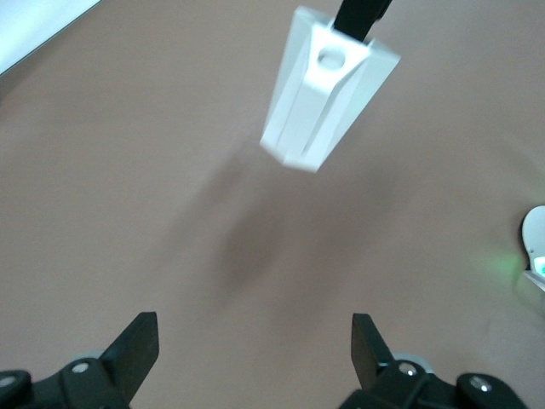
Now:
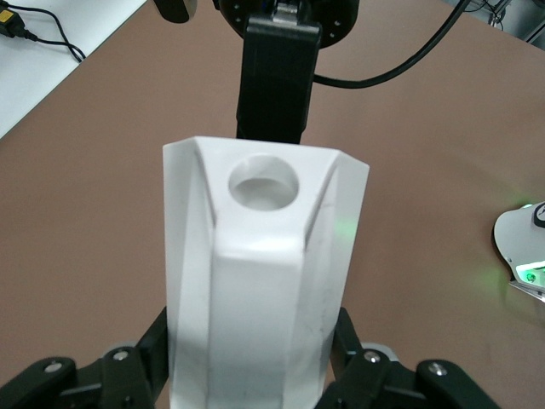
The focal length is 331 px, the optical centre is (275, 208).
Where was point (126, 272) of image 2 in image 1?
[175, 180]
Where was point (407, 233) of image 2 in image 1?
[442, 203]
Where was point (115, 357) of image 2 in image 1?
on the gripper
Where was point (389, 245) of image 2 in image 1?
[422, 211]
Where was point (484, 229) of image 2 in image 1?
[515, 217]
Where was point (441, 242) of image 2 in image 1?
[471, 220]
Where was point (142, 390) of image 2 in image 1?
on the gripper
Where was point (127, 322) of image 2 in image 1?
[170, 226]
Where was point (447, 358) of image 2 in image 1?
[449, 323]
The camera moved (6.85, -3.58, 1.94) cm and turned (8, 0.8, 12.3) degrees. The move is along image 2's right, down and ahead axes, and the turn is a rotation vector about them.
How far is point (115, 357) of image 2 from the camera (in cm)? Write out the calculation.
Same point in image 1: it moves with the camera, so can't triangulate
Depth by eye ≈ 11.0 cm
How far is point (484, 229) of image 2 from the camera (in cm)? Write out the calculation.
Same point in image 1: (515, 217)
Lens distortion: small
With the camera's turn undone = (515, 217) rotated by (-8, -0.8, -12.3) degrees = (510, 212)
Shift in x = 510 − 484 = 26 px
Pixels from centre = 510 − 275 = 235 px
Depth = (focal length × move right − pixels from centre × move ahead) / shift = (331 × 6.85 − 235 × 1.94) / 26 = (2267.35 − 455.9) / 26 = 1811.45 / 26 = 69.7 cm
